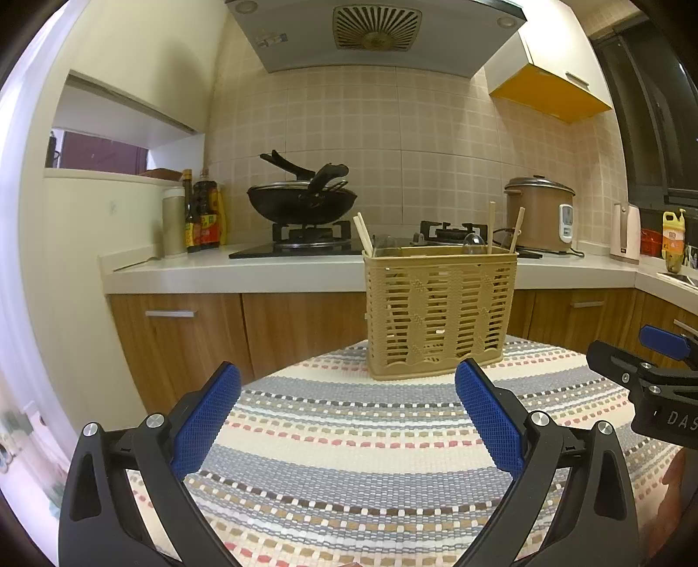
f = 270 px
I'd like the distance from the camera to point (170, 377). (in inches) ~20.3 in
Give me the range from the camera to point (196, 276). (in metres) ~0.439 m
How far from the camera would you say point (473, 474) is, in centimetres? ~15.6 cm
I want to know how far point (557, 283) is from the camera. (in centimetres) ~43.7 cm
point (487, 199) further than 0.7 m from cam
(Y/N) Y
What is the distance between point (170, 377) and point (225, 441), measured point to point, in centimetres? ~44.5 cm
